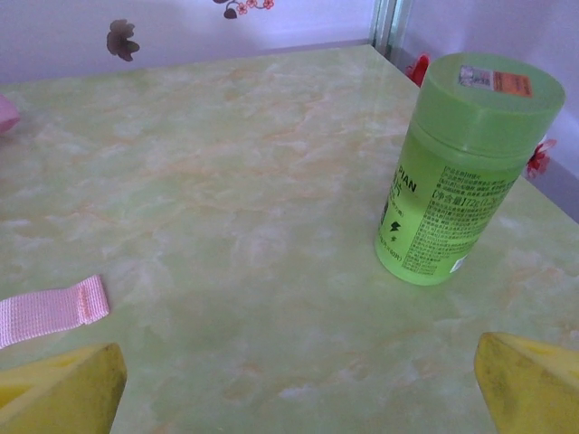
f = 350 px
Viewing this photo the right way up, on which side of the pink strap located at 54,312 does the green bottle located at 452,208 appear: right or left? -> right
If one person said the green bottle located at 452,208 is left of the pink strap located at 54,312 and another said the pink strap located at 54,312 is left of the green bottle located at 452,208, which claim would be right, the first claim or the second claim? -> the second claim
